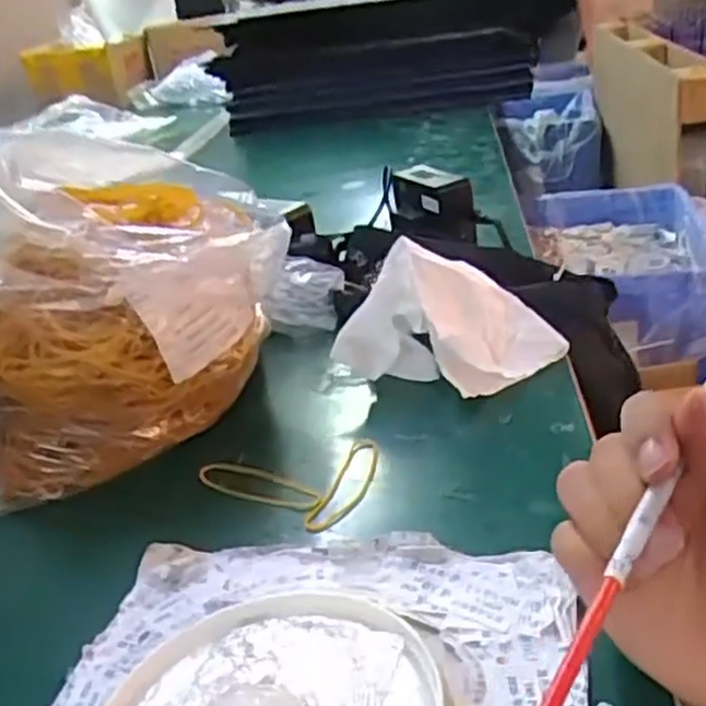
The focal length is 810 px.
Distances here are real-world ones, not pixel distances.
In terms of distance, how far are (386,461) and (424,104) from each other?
94.4 cm

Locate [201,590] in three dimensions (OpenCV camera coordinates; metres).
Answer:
(-0.065, 0.105, 0.360)

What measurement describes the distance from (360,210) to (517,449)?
577 millimetres

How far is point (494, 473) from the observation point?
0.412 m

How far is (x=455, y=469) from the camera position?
1.375 feet

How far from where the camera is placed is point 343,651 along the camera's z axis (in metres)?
0.299

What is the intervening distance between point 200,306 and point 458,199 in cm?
27.6

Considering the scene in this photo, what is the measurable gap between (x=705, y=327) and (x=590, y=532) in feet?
3.941

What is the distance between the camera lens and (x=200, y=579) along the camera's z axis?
1.199ft

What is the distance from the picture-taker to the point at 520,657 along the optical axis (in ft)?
0.968

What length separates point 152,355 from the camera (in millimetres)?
442

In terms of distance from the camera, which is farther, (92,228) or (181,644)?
(92,228)

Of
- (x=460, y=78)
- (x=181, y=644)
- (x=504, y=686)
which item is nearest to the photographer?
(x=504, y=686)

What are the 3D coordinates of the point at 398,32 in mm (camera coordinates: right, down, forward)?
(75, -485, 1277)

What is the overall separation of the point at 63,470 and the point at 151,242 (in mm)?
134

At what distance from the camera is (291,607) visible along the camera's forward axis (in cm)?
32.3

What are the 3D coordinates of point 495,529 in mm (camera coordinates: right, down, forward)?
(68, 83, 371)

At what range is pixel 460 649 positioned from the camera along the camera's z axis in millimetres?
304

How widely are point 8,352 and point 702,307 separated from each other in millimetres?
1178

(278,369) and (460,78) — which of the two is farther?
(460,78)

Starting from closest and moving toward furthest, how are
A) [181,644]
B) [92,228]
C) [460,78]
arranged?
1. [181,644]
2. [92,228]
3. [460,78]

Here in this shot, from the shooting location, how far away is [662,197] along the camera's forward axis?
68.92 inches

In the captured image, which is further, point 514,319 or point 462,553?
point 514,319
